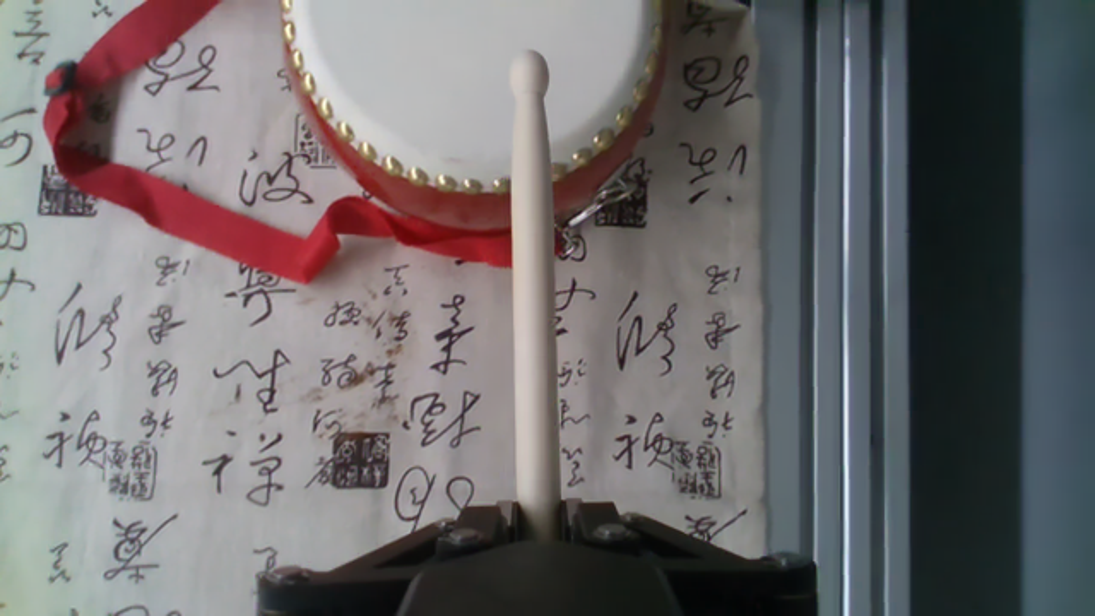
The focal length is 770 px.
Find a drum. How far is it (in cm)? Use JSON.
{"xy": [397, 65], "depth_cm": 32.5}
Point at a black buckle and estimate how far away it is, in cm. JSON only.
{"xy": [65, 67], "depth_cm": 41.5}
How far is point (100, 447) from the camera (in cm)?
41.6
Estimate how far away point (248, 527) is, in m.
0.42
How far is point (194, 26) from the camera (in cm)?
43.8
